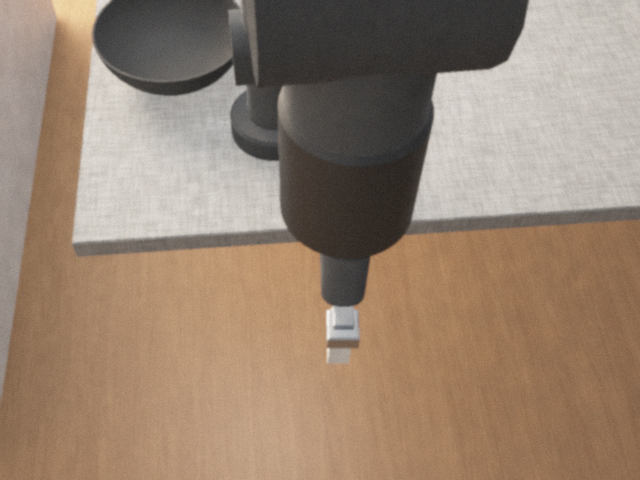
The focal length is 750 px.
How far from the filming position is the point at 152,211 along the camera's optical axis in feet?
2.92

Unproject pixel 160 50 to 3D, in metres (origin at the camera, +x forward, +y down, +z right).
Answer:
(1.039, -0.261, -0.220)

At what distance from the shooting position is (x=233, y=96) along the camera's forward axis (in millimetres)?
999

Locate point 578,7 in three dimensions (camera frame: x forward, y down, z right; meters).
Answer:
(1.124, -0.347, 0.386)

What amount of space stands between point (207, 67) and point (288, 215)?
705mm

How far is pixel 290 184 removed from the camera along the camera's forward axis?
1.133 feet

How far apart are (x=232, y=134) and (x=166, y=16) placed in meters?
0.23

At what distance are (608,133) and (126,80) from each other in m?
0.62

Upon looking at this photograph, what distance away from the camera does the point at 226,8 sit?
1021mm

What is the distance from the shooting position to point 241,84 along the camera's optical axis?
850 millimetres

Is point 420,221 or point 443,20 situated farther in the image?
point 420,221

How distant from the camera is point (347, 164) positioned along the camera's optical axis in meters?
0.31

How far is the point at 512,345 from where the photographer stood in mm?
1610

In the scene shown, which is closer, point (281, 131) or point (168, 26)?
point (281, 131)

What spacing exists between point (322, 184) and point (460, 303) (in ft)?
4.54

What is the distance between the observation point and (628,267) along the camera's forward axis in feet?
5.68

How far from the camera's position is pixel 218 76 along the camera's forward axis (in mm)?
952

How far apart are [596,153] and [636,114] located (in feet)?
0.32

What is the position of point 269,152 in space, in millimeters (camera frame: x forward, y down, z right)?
(920, -107, -62)

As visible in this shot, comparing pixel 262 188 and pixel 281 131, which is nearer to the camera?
pixel 281 131

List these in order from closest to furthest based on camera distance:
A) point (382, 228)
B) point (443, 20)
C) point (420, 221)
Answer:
point (443, 20)
point (382, 228)
point (420, 221)

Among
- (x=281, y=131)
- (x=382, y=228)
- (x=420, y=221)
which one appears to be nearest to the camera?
(x=281, y=131)

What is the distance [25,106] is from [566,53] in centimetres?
128.6
